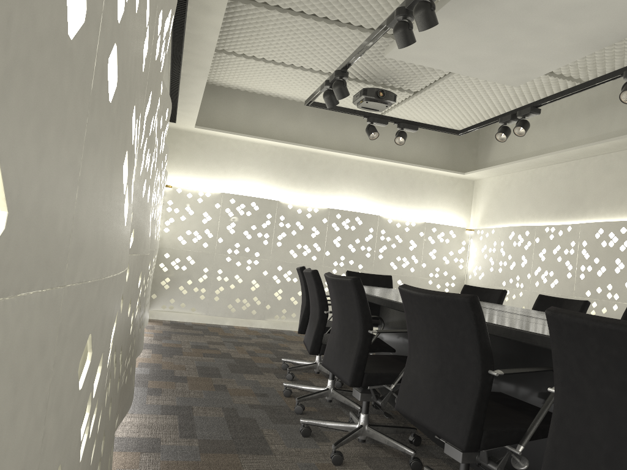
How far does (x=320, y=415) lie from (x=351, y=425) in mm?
441

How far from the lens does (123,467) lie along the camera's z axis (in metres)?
1.91

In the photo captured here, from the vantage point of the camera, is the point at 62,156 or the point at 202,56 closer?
the point at 62,156

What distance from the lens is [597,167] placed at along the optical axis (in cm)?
479

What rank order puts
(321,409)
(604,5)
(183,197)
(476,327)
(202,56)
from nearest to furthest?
(476,327) < (604,5) < (321,409) < (202,56) < (183,197)

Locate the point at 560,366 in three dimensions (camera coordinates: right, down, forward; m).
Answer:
(0.60, 0.32, 1.33)

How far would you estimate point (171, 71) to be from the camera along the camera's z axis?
386 cm

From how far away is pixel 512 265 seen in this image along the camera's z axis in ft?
18.6

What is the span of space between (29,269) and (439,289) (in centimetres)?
635

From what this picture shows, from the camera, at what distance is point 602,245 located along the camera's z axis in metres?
4.53

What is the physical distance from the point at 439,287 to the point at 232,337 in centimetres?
274

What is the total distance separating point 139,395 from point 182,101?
269cm

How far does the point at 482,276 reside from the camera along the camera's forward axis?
6295 millimetres

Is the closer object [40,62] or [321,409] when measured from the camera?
[40,62]

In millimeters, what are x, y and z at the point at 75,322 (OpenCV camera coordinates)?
(-193, 71, 439)

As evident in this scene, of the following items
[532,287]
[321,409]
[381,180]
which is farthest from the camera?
[381,180]

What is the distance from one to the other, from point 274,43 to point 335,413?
9.57 feet

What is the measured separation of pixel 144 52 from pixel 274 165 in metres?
5.21

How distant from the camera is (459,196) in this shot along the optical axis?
262 inches

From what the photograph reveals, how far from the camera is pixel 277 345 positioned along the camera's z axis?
16.2 ft

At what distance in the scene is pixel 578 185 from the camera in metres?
4.99

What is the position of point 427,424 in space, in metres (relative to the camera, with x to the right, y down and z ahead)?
(0.36, 0.60, 1.72)

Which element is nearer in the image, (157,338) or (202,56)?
(202,56)
